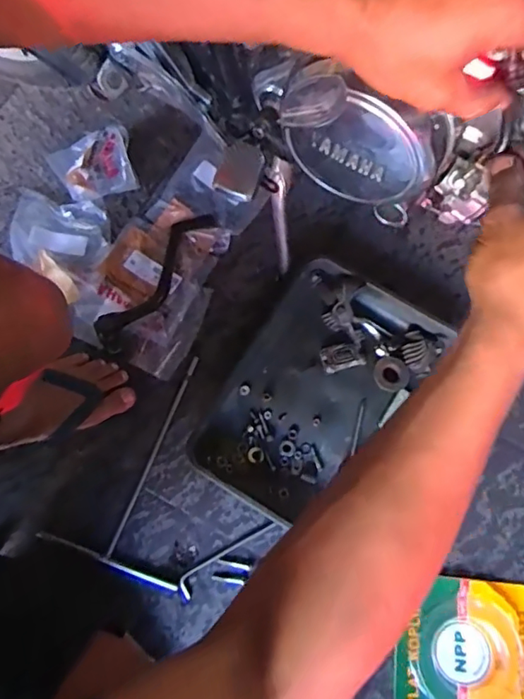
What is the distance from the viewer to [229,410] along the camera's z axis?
28.90 inches

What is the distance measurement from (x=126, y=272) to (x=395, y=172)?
1.582 feet

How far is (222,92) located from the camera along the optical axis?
49.8 centimetres

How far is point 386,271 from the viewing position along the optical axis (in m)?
0.829

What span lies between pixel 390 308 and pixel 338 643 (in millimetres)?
559

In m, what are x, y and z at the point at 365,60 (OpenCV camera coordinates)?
(0.056, -0.157, 0.291)

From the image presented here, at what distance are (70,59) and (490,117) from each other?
35.2 cm

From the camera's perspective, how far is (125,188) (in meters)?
0.800

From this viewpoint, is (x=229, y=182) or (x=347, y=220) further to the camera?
(x=347, y=220)

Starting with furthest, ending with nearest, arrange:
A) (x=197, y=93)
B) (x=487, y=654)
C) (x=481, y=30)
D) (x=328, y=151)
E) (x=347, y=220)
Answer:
(x=347, y=220) > (x=487, y=654) > (x=197, y=93) > (x=328, y=151) > (x=481, y=30)

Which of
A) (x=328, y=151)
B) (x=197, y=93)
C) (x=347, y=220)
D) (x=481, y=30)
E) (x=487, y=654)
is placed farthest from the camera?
(x=347, y=220)

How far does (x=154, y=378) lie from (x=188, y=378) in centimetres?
4.9

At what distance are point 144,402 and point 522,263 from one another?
21.98 inches

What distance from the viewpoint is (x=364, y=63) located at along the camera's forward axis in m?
0.293

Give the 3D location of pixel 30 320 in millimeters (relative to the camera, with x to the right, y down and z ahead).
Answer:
(-151, -19, 349)

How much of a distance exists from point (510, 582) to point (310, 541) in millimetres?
533

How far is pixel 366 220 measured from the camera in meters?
0.860

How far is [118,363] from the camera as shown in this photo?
29.71 inches

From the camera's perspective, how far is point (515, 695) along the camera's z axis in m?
0.655

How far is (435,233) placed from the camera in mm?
849

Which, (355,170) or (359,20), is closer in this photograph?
(359,20)

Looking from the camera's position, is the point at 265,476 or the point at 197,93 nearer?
the point at 197,93

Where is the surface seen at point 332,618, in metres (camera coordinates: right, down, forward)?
(0.036, 0.138, 0.275)
